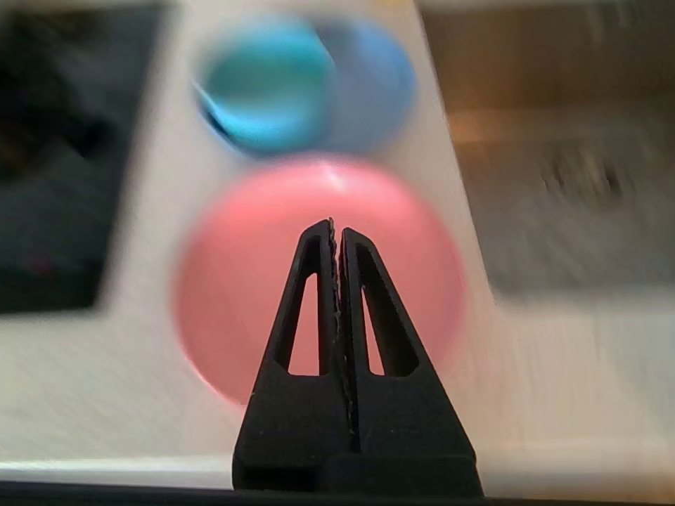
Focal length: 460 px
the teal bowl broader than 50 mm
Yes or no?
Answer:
yes
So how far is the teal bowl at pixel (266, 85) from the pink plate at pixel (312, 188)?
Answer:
136 mm
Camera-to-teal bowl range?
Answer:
443 mm
